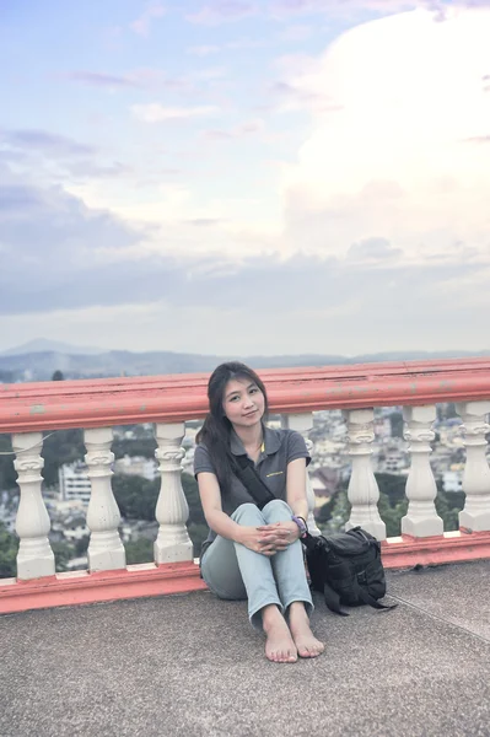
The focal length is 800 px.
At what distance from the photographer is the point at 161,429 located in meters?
3.89

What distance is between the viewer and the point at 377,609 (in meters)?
3.48

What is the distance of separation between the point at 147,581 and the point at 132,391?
0.94 meters

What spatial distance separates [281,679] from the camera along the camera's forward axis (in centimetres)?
281

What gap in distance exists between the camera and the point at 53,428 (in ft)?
12.3

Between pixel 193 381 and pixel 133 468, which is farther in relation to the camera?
pixel 133 468

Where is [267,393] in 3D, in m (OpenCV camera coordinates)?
(0.11, 0.12, 3.93)

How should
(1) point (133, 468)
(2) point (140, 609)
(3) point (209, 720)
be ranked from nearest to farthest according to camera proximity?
(3) point (209, 720)
(2) point (140, 609)
(1) point (133, 468)

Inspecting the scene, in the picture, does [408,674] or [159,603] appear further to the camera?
[159,603]

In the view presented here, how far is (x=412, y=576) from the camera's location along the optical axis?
13.0 ft

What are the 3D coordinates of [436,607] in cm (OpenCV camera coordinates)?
(84, 105, 349)

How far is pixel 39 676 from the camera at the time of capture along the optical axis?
2.95m

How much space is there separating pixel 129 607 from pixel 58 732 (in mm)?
1185

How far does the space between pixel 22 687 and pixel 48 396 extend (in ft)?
4.49

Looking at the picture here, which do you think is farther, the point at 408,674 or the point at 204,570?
the point at 204,570

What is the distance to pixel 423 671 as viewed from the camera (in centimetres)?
281

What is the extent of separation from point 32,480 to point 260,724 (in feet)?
5.78

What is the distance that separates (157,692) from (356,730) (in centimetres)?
73

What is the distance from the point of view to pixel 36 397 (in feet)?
12.4

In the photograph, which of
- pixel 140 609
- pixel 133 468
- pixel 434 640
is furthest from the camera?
pixel 133 468

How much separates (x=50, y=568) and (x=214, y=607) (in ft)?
2.72

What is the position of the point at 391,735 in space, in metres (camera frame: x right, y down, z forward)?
(0.44, 1.10, 2.38)

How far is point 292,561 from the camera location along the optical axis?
332 centimetres
